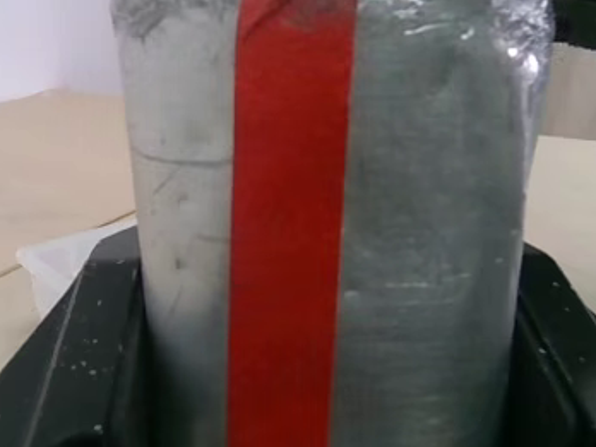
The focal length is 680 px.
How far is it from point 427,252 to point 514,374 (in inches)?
0.79

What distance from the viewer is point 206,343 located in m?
0.065

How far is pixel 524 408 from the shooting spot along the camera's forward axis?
0.227 feet

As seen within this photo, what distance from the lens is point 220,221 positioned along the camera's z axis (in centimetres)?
6.0

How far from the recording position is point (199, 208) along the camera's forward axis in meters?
0.061

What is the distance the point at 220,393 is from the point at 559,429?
31 mm

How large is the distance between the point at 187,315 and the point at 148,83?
0.074ft

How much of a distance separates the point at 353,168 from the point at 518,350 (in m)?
0.028

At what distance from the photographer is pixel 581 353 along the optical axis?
0.221 ft

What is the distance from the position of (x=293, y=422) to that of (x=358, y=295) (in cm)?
1.3

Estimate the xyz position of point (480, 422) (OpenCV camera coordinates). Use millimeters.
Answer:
(18, 19, 68)

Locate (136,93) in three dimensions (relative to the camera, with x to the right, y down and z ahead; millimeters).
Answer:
(-16, -13, 63)

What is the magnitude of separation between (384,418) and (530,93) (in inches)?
1.29

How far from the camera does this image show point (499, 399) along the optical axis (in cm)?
7.0

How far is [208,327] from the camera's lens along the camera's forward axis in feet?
0.211

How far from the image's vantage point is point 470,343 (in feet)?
0.212

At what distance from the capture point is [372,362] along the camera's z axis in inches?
2.41

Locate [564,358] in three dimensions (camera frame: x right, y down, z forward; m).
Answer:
(0.025, 0.013, 0.066)
